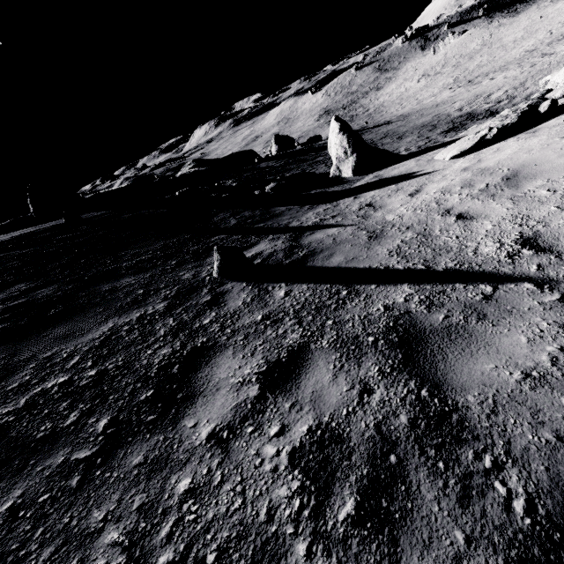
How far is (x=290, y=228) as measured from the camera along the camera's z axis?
23.1 ft

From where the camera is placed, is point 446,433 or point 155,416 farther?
point 155,416

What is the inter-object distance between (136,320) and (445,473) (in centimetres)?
390

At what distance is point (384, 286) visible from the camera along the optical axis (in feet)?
11.4

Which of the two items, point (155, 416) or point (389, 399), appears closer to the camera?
point (389, 399)

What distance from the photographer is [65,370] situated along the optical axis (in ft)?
10.4

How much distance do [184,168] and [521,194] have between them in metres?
35.0

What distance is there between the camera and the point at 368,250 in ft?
15.0

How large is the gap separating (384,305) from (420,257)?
128 centimetres

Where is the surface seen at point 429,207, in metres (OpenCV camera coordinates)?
(2.82, -1.42, 5.38)

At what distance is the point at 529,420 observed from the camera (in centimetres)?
171

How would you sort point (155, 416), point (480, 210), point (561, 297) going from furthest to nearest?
point (480, 210)
point (561, 297)
point (155, 416)

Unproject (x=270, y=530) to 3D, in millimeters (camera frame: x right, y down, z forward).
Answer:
(-59, 1341, 1520)

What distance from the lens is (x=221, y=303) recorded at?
4047 mm

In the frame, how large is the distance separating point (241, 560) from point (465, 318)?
251cm

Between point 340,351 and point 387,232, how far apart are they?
3.25m

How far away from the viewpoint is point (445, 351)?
2.35m

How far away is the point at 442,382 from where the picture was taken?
6.86ft

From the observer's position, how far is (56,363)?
10.9ft

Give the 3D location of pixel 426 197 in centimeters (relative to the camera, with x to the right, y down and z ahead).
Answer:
(298, -173, 580)

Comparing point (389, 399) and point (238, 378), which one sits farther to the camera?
point (238, 378)

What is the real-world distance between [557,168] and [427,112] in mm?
33932

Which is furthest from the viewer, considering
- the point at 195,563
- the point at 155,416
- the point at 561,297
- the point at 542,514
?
the point at 561,297
